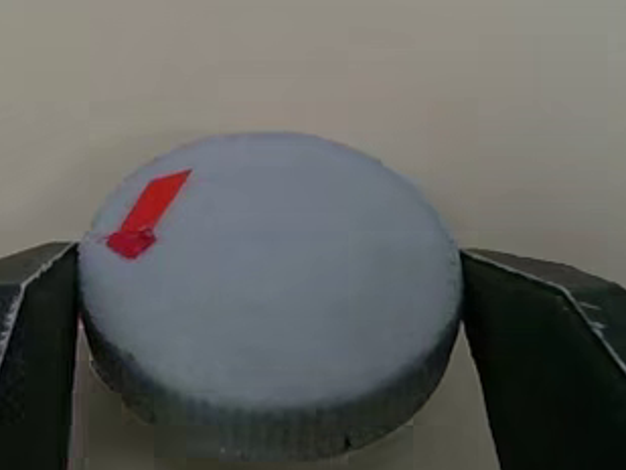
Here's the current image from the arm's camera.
gripper aperture needed for the lid?
A. 43 mm B. 12 mm C. 7 mm D. 23 mm
A
How far into the scene is the lid, counting from the camera?
A. 54 mm B. 90 mm
B
